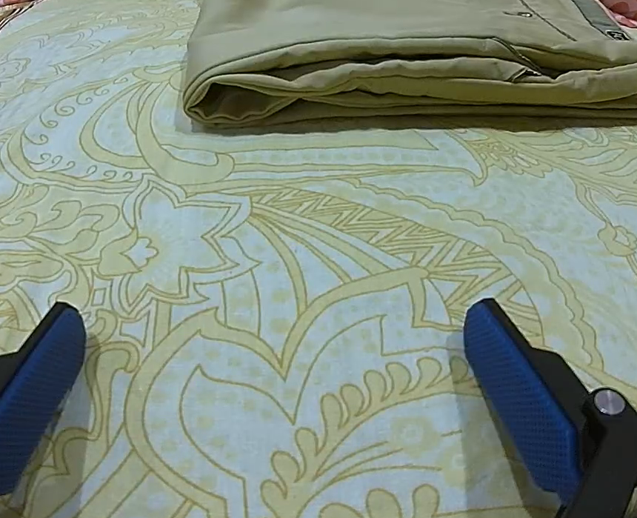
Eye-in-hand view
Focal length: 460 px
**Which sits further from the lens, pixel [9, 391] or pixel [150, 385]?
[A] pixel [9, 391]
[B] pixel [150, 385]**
[B]

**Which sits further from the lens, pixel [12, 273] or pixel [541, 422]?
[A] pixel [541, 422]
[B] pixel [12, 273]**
[B]

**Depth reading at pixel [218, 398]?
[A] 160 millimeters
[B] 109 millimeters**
[B]

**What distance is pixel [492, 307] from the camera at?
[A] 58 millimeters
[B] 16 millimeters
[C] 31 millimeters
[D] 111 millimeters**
[D]

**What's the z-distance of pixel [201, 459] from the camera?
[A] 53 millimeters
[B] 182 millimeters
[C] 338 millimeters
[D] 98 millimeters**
[D]

